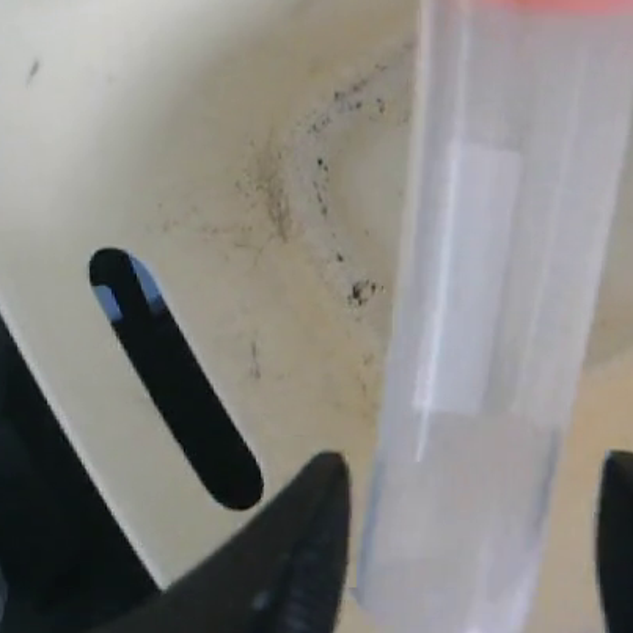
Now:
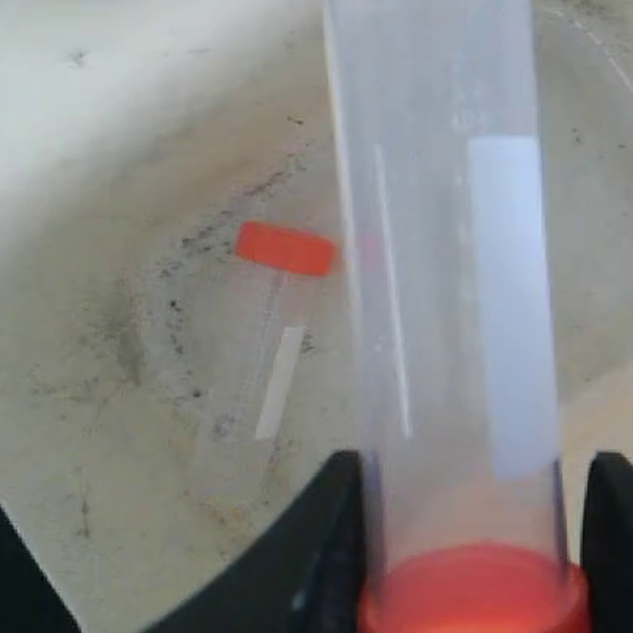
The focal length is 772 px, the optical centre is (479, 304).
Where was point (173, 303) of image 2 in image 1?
[320, 161]
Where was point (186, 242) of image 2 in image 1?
[338, 96]
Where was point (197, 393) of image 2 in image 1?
[339, 256]
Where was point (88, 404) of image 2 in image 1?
[245, 251]
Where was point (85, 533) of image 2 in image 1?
[256, 374]
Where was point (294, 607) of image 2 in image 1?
on the gripper
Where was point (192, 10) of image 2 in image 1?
out of view
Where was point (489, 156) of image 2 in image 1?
moved
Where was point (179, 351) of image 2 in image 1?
[327, 210]
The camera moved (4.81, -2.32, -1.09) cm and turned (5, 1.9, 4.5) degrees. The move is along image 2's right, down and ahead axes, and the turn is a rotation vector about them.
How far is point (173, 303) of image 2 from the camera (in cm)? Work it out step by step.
In image 1: (320, 161)
Lens distortion: small
Corrected for the turn = (320, 161) rotated by (-5, -1.9, -4.5) degrees = (287, 243)
Disparity in x = 287 - 173 = 114 px
Pixels from centre = 287 - 479 = -192 px
Depth = (focal length * move right - pixels from centre * move ahead) / disparity = (772 * 4.81 - (-192) * (-1.09)) / 114 = (3713.32 - 209.28) / 114 = 3504.04 / 114 = 30.7 cm
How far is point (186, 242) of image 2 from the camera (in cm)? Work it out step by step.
In image 1: (338, 96)
Lens distortion: small
Corrected for the turn = (338, 96) rotated by (-5, -1.9, -4.5) degrees = (301, 178)
Disparity in x = 301 - 186 = 115 px
Pixels from centre = 301 - 479 = -178 px
Depth = (focal length * move right - pixels from centre * move ahead) / disparity = (772 * 4.81 - (-178) * (-1.09)) / 115 = (3713.32 - 194.02) / 115 = 3519.3 / 115 = 30.6 cm
